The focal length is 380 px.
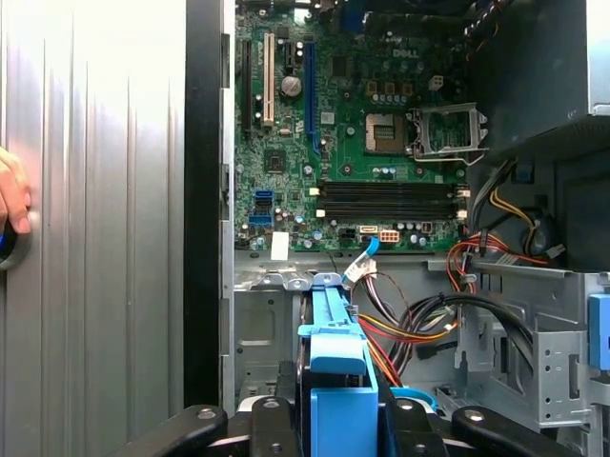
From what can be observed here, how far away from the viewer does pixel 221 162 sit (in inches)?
8.32

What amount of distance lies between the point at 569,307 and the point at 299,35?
12.99 inches

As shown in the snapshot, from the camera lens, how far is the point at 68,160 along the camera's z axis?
0.366 meters

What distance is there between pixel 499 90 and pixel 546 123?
2.89 inches

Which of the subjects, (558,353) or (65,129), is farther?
(65,129)

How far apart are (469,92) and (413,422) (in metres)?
0.367

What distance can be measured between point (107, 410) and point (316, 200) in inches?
11.43

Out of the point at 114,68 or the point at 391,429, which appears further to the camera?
the point at 114,68

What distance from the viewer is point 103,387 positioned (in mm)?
365

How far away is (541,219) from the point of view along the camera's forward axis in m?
0.400

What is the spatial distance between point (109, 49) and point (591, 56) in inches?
16.19

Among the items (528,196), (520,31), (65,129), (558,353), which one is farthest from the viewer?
(528,196)

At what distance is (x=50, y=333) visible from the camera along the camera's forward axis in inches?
14.21

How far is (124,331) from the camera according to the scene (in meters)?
0.369

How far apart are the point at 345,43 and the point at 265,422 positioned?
1.212 ft

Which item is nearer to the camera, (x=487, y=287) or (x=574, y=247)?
(x=487, y=287)

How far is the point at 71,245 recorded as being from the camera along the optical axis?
36.5 cm

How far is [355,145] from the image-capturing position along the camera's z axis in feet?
1.229

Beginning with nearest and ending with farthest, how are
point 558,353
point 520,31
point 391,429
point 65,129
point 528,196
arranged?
point 391,429 < point 558,353 < point 520,31 < point 65,129 < point 528,196

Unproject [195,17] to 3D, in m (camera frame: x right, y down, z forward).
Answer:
(-0.061, -0.120, 0.207)

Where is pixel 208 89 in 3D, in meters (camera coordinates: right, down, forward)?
(-0.054, -0.080, 0.207)

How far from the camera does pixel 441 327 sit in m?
0.343

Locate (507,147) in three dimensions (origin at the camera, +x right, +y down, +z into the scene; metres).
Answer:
(0.180, -0.077, 0.333)
